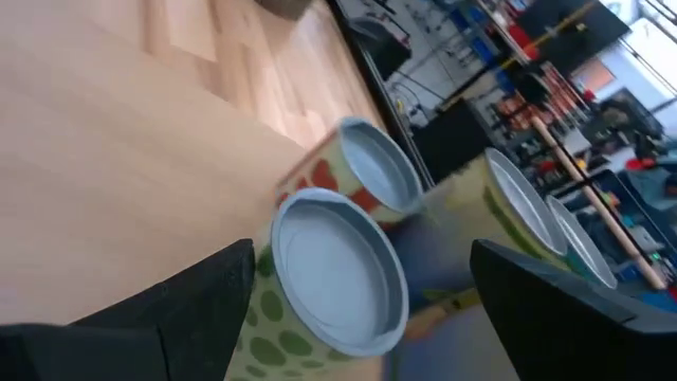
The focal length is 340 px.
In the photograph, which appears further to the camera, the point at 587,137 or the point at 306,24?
the point at 587,137

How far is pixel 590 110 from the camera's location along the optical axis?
2386mm

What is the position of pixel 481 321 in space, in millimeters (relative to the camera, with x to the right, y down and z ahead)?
(62, 55, 145)

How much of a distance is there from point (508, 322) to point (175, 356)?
79 millimetres

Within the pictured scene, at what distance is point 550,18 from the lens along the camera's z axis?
2.32 meters

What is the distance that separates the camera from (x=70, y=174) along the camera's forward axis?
5.39 inches

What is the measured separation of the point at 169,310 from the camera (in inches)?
2.41

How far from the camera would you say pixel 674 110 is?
7.617ft

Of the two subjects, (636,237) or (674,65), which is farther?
(674,65)

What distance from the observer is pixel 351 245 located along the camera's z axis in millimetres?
139

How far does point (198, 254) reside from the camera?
0.508 ft

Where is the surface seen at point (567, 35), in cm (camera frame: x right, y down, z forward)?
(151.9, -103.4, 222.7)

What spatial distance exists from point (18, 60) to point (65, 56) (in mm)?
19

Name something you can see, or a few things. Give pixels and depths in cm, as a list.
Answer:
- red-labelled can [372, 174]: 19.0 cm
- green-dotted can [337, 277]: 12.6 cm

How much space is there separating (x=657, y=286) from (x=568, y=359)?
2804 mm

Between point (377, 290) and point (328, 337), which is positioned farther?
point (377, 290)

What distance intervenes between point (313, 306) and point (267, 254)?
0.02m

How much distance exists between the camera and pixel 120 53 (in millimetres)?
187
